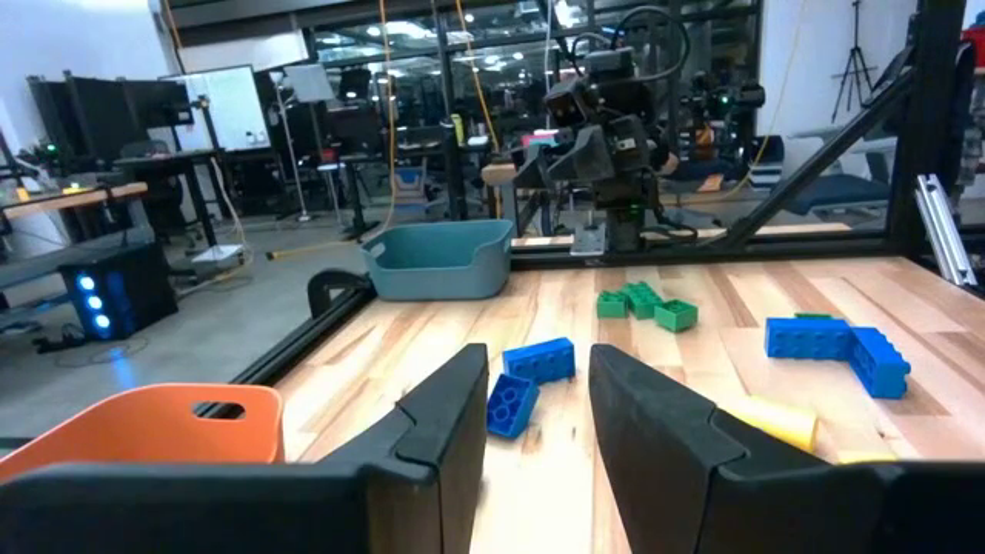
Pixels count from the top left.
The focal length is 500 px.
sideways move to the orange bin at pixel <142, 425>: Left by 27 centimetres
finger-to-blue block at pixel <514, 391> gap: 30 centimetres
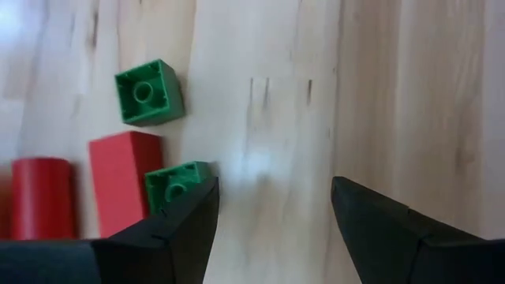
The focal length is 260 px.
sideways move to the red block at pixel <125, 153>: Left by 8 centimetres
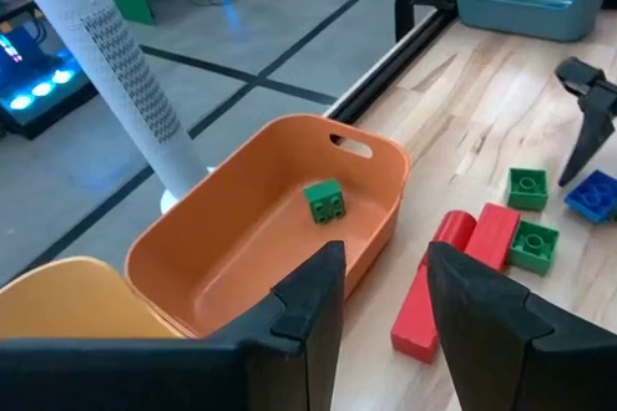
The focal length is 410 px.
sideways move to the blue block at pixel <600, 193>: Right by 20 centimetres
